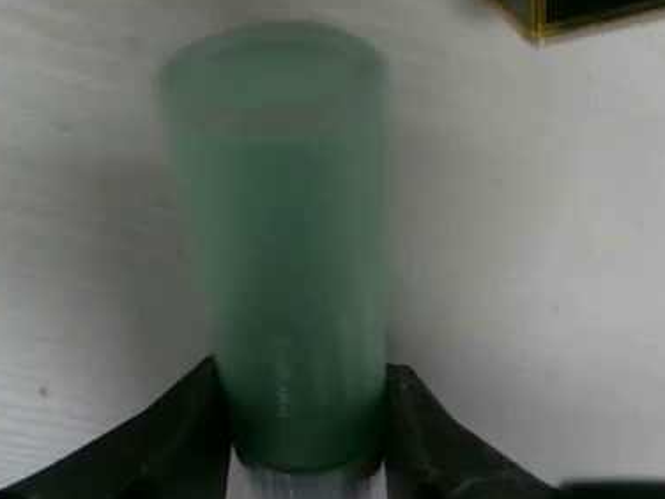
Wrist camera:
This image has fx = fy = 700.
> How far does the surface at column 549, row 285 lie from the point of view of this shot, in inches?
Its depth is about 5.6 in.
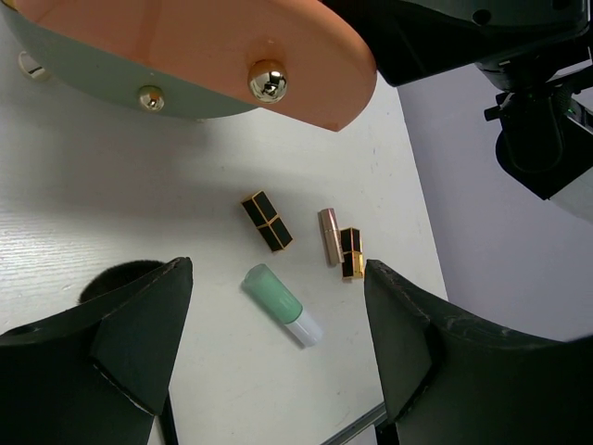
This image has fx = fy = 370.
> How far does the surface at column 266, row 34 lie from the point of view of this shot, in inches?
Its depth is about 7.2 in.
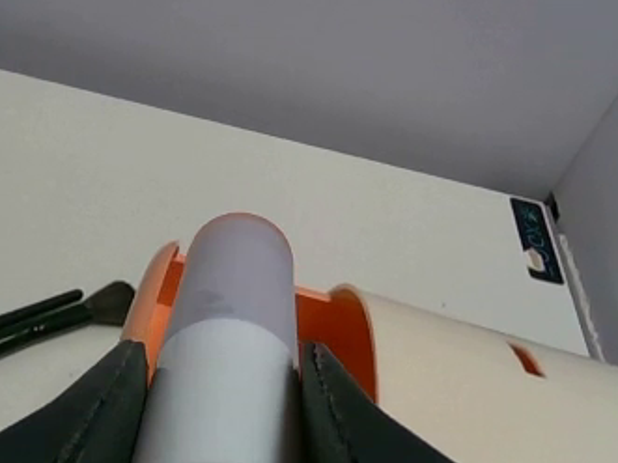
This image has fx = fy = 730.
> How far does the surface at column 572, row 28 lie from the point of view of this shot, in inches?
Its depth is about 27.0 in.
